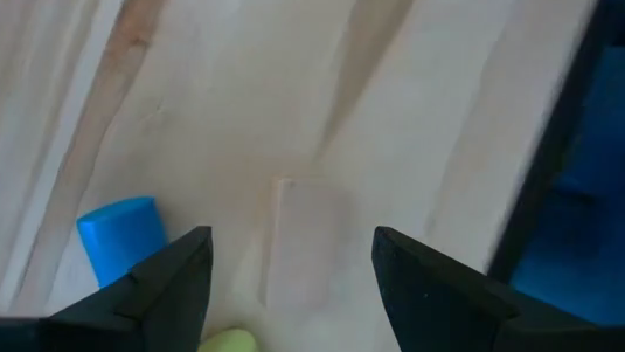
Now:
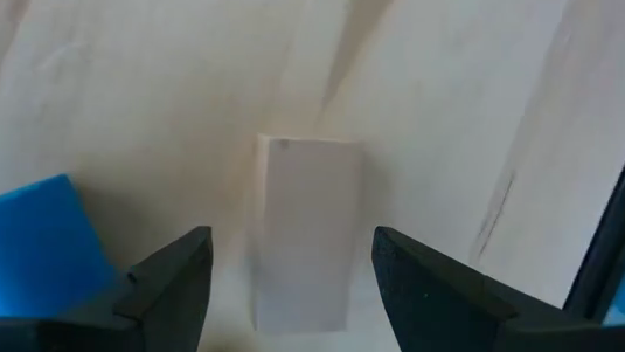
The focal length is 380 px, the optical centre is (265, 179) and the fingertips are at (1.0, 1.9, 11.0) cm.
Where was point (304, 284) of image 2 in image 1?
[302, 274]
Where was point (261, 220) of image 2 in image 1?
[275, 232]
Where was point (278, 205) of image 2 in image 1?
[288, 223]
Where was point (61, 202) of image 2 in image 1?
[147, 216]
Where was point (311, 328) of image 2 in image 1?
[306, 305]
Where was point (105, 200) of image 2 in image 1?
[171, 215]
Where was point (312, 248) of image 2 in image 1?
[308, 250]
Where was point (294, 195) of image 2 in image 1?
[298, 217]
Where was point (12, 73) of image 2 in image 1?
[119, 127]
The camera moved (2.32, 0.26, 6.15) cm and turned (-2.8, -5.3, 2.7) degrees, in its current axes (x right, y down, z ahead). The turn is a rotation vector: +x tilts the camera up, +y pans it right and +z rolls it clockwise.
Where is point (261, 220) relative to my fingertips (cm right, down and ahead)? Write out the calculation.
In image 1: (275, 232)
Lens distortion: small
With the camera's turn undone = (275, 232) rotated by (2.8, 5.3, -2.7) degrees = (312, 212)
Disparity in x = 312 - 261 = 51 px
Pixels from centre = 312 - 265 = 47 px
Depth = (focal length * move right - pixels from centre * move ahead) / disparity = (380 * 2.32 - 47 * 6.15) / 51 = (881.6 - 289.05) / 51 = 592.55 / 51 = 11.6 cm
Right of the camera = (x - centre x) * depth / focal length = (261 - 265) * 11.6 / 380 = -0.1 cm
Down from the camera = (y - centre y) * depth / focal length = (220 - 179) * 11.6 / 380 = 1.3 cm
From the fingertips = (right, down, depth) - fingertips = (-0.1, 1.3, 11.6) - (1.0, 1.9, 11.0) = (-1.1, -0.6, 0.6) cm
Between the fingers? maybe
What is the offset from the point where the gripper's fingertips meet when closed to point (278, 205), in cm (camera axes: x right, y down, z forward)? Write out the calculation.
In image 1: (288, 223)
Lens distortion: small
With the camera's turn undone = (288, 223) rotated by (2.8, 5.3, -2.7) degrees = (325, 203)
Disparity in x = 325 - 278 = 47 px
Pixels from centre = 325 - 265 = 60 px
Depth = (focal length * move right - pixels from centre * move ahead) / disparity = (380 * 2.32 - 60 * 6.15) / 47 = (881.6 - 369) / 47 = 512.6 / 47 = 10.9 cm
Right of the camera = (x - centre x) * depth / focal length = (278 - 265) * 10.9 / 380 = 0.4 cm
Down from the camera = (y - centre y) * depth / focal length = (205 - 179) * 10.9 / 380 = 0.7 cm
From the fingertips = (right, down, depth) - fingertips = (0.4, 0.7, 10.9) - (1.0, 1.9, 11.0) = (-0.6, -1.2, -0.1) cm
Between the fingers? maybe
